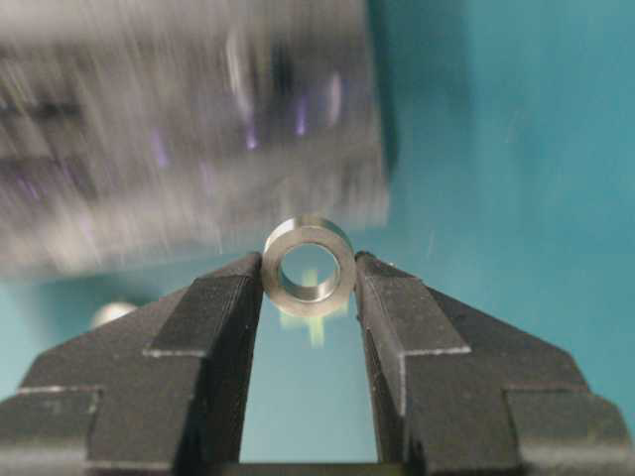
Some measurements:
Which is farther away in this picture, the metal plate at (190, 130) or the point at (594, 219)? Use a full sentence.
Of the metal plate at (190, 130) and the point at (594, 219), the one sitting further away is the point at (594, 219).
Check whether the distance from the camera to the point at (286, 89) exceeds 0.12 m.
yep
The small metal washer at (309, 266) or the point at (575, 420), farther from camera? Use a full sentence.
Between the small metal washer at (309, 266) and the point at (575, 420), the more distant from the lens is the small metal washer at (309, 266).
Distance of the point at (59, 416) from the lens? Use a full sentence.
Relative to the camera, the point at (59, 416) sits at a depth of 0.078 m.
